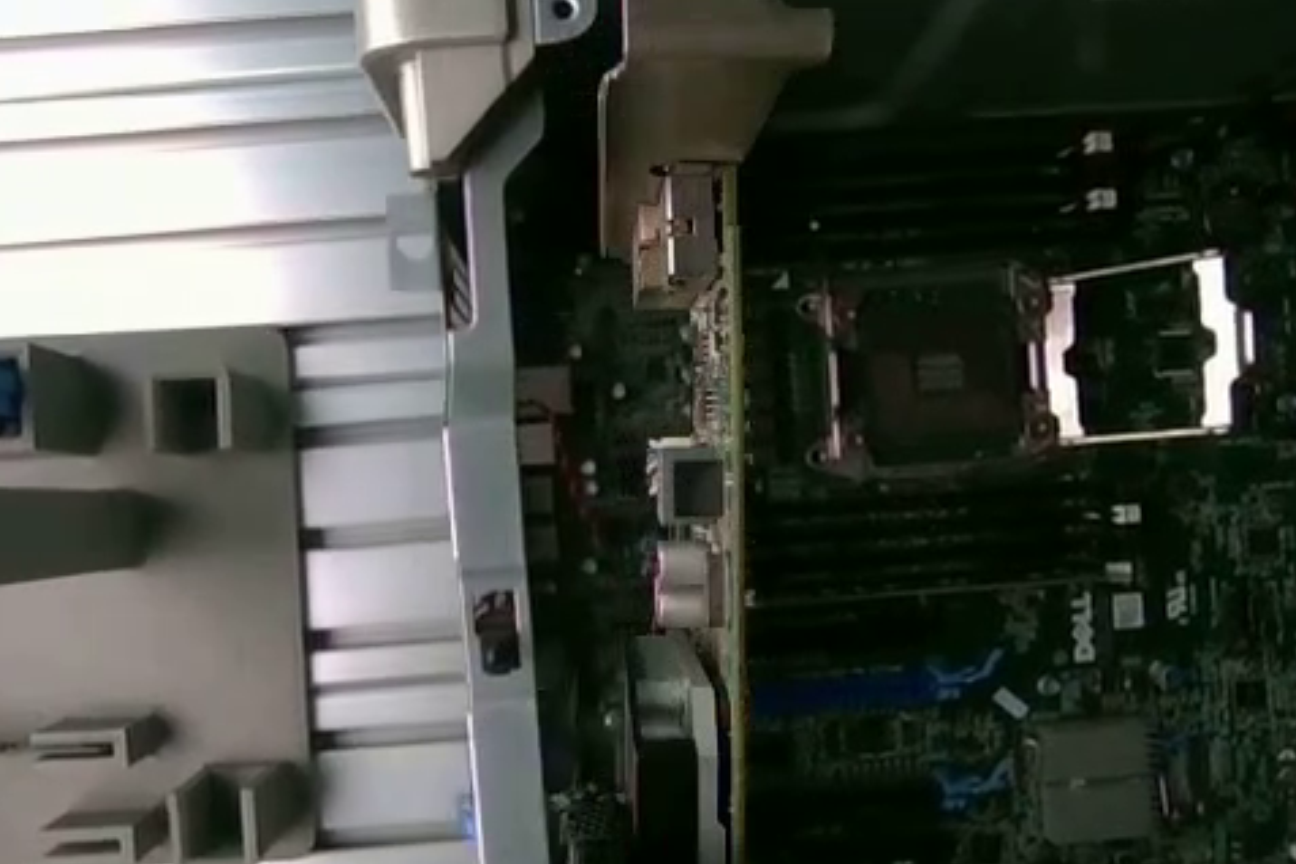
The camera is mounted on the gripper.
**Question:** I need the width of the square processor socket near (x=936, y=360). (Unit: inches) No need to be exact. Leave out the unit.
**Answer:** 3

